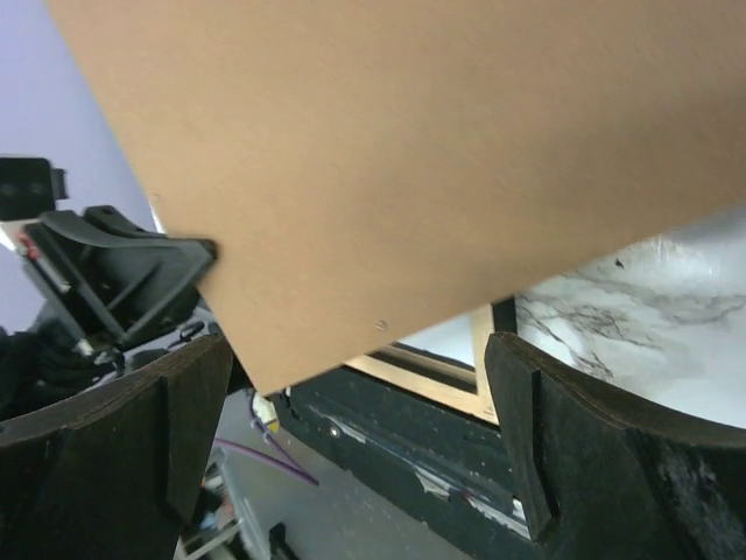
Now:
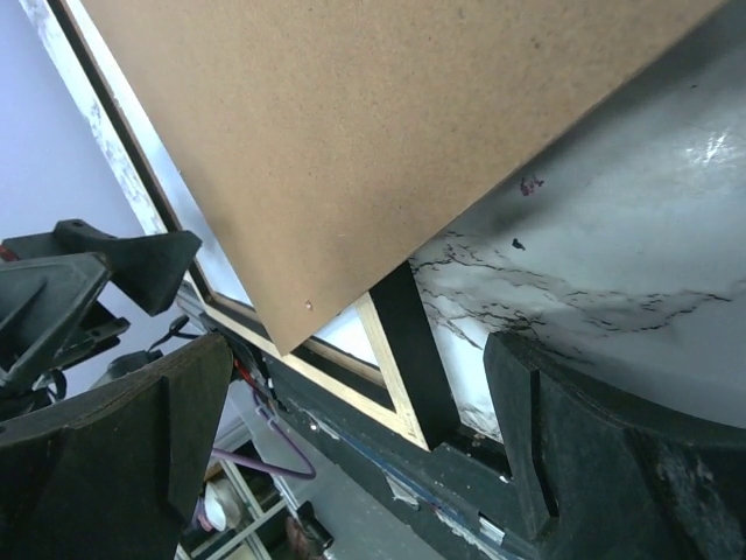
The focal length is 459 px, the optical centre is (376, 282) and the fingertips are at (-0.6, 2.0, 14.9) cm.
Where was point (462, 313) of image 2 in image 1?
[553, 314]
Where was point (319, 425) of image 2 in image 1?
[343, 429]
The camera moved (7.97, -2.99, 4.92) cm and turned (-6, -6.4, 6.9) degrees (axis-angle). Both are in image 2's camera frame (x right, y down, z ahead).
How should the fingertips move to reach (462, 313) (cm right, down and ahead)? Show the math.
In image 1: (553, 314)
Lens distortion: small
With the camera's turn undone = (553, 314) rotated by (6, 6.4, -6.9) degrees = (615, 241)
Shift in x = 615 - 462 = 153 px
Pixels from centre = 615 - 376 = 239 px
Depth = (focal length × move right - pixels from centre × move ahead) / shift = (459 × 7.97 - 239 × 4.92) / 153 = (3658.23 - 1175.88) / 153 = 2482.35 / 153 = 16.2 cm
Right of the camera = (x - centre x) × depth / focal length = (462 - 376) × 16.2 / 459 = 3.0 cm
Down from the camera = (y - centre y) × depth / focal length = (313 - 282) × 16.2 / 459 = 1.1 cm
From the fingertips = (right, down, depth) - fingertips = (3.0, 1.1, 16.2) - (-0.6, 2.0, 14.9) = (3.6, -0.9, 1.3) cm
Between the fingers? maybe
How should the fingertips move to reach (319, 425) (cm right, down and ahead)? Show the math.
In image 1: (343, 429)
Lens distortion: small
With the camera's turn undone = (343, 429) rotated by (6, 6.4, -6.9) degrees = (409, 377)
Shift in x = 409 - 319 = 90 px
Pixels from centre = 409 - 376 = 33 px
Depth = (focal length × move right - pixels from centre × move ahead) / shift = (459 × 7.97 - 33 × 4.92) / 90 = (3658.23 - 162.36) / 90 = 3495.87 / 90 = 38.8 cm
Right of the camera = (x - centre x) × depth / focal length = (319 - 376) × 38.8 / 459 = -4.8 cm
Down from the camera = (y - centre y) × depth / focal length = (425 - 282) × 38.8 / 459 = 12.1 cm
From the fingertips = (right, down, depth) - fingertips = (-4.8, 12.1, 38.8) - (-0.6, 2.0, 14.9) = (-4.2, 10.1, 23.9) cm
Between the fingers? no
